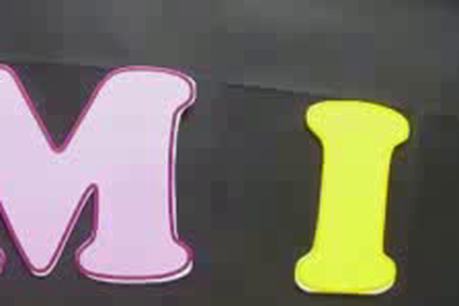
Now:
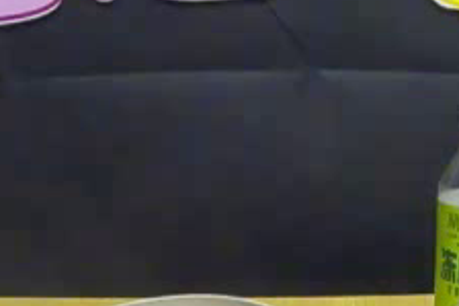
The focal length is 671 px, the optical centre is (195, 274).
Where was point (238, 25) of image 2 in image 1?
[145, 302]
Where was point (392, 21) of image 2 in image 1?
[265, 299]
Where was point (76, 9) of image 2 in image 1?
[13, 278]
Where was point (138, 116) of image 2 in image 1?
out of view
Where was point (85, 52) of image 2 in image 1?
out of view
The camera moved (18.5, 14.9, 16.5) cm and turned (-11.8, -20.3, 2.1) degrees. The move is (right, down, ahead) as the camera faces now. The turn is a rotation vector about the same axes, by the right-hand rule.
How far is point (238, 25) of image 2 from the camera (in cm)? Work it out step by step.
Match in image 1: (145, 302)
Lens distortion: too large to triangulate
Depth ~ 62.5 cm
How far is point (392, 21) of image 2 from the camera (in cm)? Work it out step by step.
Match in image 1: (265, 299)
Lens distortion: too large to triangulate
Depth ~ 61.0 cm
